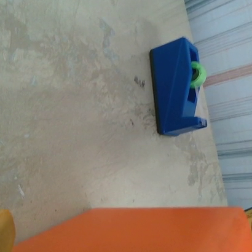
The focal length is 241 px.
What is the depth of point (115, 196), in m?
0.29
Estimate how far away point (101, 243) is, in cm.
14.7
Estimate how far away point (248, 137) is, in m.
0.67
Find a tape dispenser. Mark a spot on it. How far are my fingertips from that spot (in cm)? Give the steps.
Where the fingertips would meet: pixel (130, 216), depth ≈ 9.4 cm
Tape dispenser: pixel (177, 87), depth ≈ 38.1 cm
Forward = object depth - fingertip depth = 38.1 - 9.4 = 28.7 cm
Right of the fingertips ≈ 7.7 cm
Down from the fingertips ≈ -10.0 cm
Straight-line distance = √(forward² + right² + down²) = √(28.7² + 7.7² + (-10.0)²) = 31.4 cm
